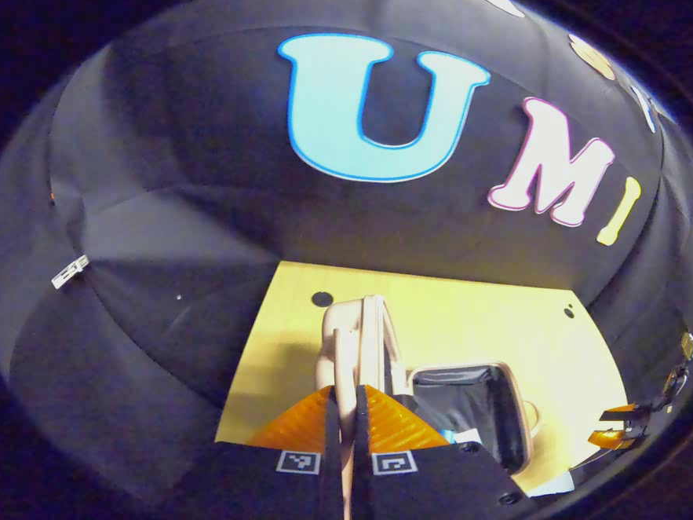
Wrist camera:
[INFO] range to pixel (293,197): 47.5 cm
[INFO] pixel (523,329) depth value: 54.9 cm
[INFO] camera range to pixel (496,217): 48.1 cm
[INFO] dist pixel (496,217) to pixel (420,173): 22.5 cm
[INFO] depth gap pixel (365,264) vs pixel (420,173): 23.8 cm
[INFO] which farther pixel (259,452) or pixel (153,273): Pixel (153,273)
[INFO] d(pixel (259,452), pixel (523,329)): 73.2 cm
